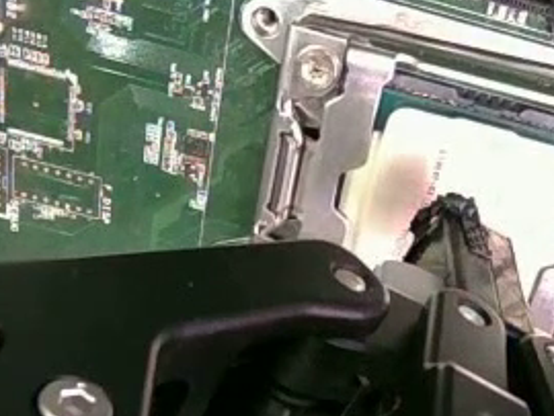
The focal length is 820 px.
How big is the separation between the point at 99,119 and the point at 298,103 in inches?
1.78

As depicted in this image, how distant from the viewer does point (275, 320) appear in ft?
0.33

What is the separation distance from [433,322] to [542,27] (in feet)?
0.24

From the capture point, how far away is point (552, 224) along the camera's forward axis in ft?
0.54

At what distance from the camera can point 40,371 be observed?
0.08 m

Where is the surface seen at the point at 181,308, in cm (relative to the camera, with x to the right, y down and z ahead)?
(-1.1, 1.2, 9.5)

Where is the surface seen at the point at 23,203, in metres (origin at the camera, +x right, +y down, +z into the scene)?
(-0.057, 0.000, 0.199)

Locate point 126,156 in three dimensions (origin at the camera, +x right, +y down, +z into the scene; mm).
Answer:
(-32, -11, 189)

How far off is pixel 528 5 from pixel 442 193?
0.04 meters

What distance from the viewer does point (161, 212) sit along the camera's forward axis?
19.3cm

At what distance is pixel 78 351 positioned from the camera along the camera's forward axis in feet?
0.27

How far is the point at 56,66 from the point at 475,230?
0.09 m

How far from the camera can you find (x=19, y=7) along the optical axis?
0.18 meters

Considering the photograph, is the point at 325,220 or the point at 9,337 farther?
the point at 325,220

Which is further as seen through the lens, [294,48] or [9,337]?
[294,48]

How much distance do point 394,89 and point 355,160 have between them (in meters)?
0.02

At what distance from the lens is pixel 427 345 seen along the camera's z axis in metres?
0.11

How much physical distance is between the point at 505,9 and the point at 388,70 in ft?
0.08

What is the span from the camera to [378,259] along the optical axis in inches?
6.98

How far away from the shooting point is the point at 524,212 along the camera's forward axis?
0.17m
